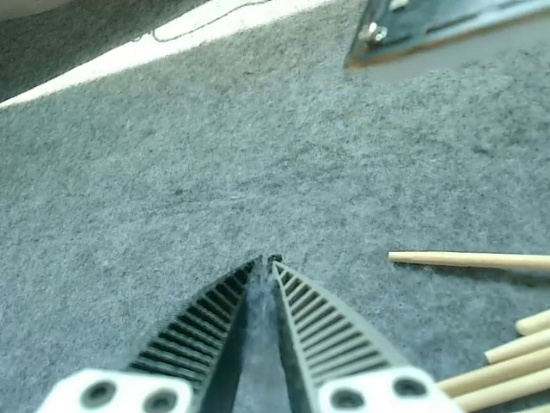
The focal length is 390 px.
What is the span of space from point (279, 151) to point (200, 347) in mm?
149

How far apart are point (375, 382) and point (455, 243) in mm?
111

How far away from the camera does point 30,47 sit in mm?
424

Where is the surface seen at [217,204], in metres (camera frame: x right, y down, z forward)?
(-0.033, -0.001, 0.224)

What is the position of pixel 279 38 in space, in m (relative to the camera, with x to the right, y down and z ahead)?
(0.004, -0.115, 0.267)

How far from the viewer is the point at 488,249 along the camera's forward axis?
0.518 ft

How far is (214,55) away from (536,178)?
22.3cm

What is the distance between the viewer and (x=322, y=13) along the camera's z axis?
10.24 inches

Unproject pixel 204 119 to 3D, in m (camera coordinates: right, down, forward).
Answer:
(-0.047, -0.058, 0.261)

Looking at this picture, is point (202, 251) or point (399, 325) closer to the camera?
point (399, 325)

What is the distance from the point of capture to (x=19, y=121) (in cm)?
36.4

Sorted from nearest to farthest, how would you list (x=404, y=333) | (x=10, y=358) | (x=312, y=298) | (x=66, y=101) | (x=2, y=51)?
(x=312, y=298)
(x=404, y=333)
(x=10, y=358)
(x=66, y=101)
(x=2, y=51)

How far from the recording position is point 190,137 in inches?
10.19

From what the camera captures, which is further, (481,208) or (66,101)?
(66,101)

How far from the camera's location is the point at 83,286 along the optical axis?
0.783ft

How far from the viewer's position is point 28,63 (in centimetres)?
41.0

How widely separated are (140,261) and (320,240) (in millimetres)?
110

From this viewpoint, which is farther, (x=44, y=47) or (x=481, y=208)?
(x=44, y=47)

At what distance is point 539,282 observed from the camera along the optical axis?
0.480ft

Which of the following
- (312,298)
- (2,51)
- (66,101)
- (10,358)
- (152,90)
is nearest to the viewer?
(312,298)

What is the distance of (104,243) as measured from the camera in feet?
0.813
